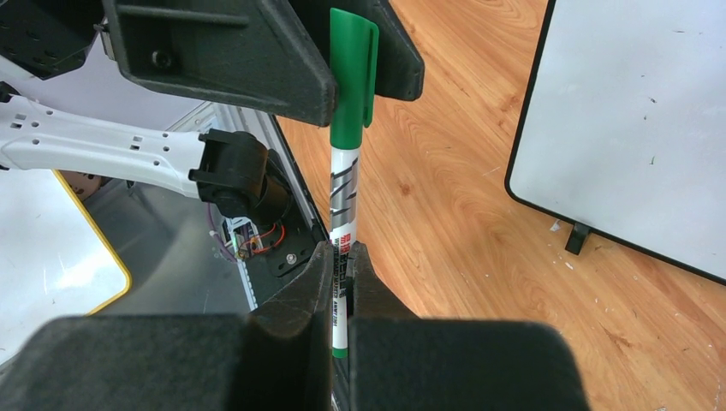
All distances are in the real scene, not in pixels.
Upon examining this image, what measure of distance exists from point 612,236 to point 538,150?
0.103 metres

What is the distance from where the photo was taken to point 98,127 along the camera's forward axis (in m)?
0.379

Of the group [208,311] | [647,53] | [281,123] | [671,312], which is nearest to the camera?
[647,53]

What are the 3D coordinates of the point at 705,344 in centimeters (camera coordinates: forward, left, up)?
(30.1, -28.4, -11.6)

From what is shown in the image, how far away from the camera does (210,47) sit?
11.6 cm

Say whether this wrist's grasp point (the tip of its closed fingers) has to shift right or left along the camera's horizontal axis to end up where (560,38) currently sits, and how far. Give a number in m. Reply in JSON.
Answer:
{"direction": "right", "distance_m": 0.165}

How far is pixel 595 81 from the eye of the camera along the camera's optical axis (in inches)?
11.25

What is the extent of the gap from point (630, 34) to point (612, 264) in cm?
20.4

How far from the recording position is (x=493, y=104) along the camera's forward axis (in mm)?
462

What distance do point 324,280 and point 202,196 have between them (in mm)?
352

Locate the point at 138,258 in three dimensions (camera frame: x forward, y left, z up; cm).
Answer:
(60.2, 36.5, -9.0)

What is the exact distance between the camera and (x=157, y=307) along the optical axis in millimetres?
542

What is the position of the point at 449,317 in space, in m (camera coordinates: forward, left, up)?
(0.403, -0.099, -0.125)

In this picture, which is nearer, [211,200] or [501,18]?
[211,200]

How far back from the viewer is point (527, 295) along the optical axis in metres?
0.364

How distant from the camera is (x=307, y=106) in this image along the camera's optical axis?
0.331 feet

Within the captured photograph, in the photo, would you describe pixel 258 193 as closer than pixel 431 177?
Yes

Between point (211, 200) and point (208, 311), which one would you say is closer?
point (211, 200)

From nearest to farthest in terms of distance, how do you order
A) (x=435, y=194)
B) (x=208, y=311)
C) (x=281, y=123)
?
(x=435, y=194) < (x=208, y=311) < (x=281, y=123)

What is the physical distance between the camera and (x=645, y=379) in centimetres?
30.6

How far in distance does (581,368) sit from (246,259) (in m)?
0.410

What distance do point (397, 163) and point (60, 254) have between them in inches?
21.22

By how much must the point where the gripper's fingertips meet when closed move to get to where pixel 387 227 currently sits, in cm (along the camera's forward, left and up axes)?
(30.4, -4.0, -1.0)

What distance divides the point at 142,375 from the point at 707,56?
1.113 feet

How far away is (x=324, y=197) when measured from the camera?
508 millimetres

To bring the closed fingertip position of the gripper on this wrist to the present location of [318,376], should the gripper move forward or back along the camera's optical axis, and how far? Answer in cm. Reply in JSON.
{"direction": "back", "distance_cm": 8.4}

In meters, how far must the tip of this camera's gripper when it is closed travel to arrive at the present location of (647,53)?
0.266
